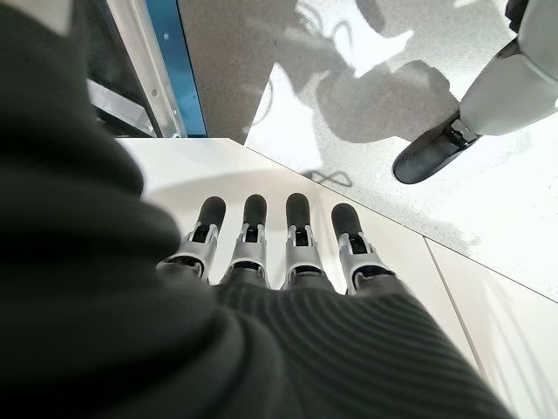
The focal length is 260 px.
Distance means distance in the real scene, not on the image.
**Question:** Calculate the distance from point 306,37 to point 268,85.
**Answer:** approximately 10.9 centimetres

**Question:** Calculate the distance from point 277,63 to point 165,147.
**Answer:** approximately 32.3 centimetres

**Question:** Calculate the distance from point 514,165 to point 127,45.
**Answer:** approximately 58.0 centimetres

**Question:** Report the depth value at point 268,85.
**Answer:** approximately 53.9 centimetres

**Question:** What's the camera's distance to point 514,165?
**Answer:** approximately 40.6 centimetres

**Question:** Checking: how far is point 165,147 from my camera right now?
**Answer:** approximately 33.8 centimetres

